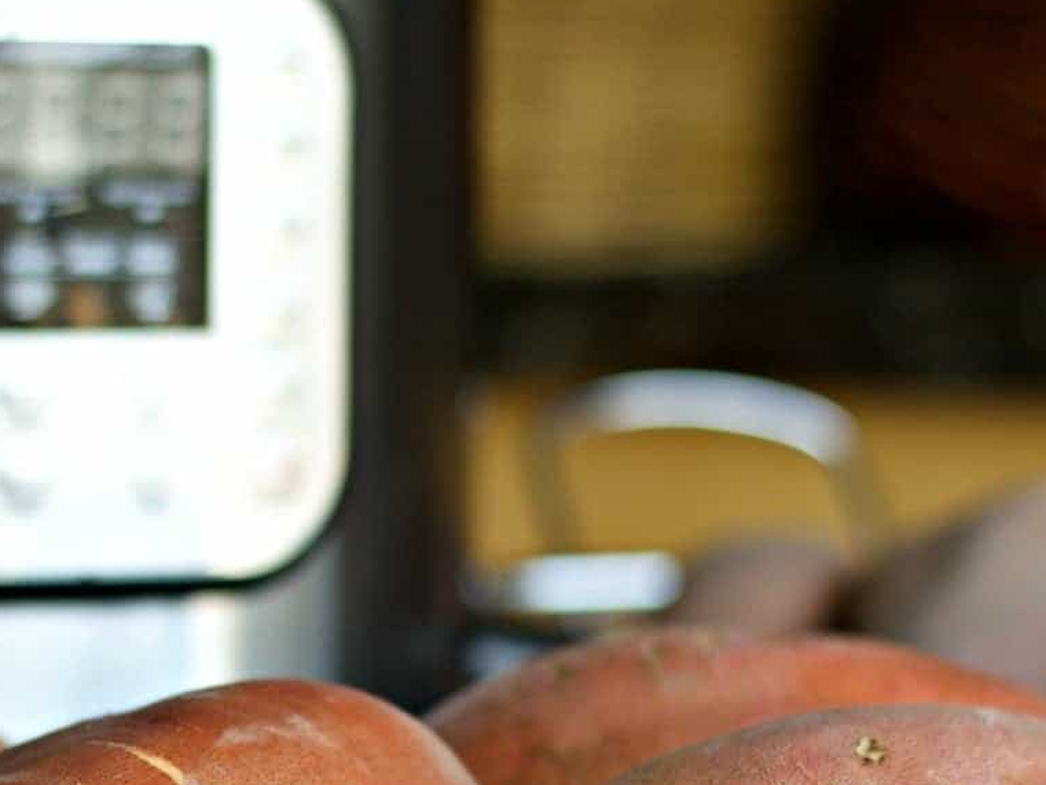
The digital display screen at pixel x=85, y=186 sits 67 cm from the camera.
